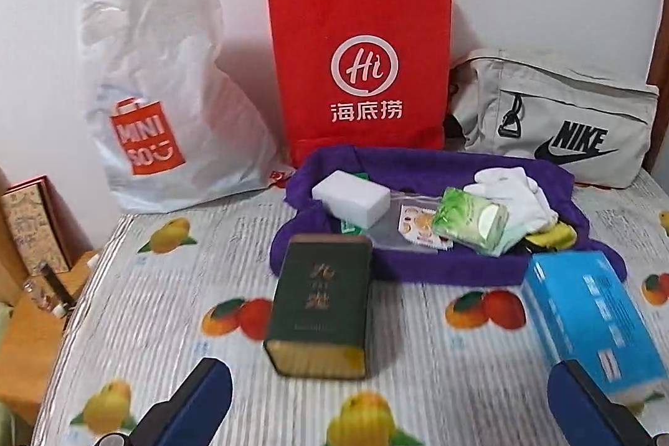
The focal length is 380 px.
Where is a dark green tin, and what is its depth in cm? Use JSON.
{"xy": [322, 307], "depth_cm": 29.7}
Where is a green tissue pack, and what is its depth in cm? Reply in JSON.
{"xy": [471, 220], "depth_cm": 40.6}
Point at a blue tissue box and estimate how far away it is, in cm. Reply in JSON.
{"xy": [593, 319], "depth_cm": 29.4}
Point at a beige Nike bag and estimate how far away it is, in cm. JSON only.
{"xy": [559, 120], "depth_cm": 48.2}
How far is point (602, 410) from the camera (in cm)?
7.9
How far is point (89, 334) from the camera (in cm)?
32.6
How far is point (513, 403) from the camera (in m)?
0.302
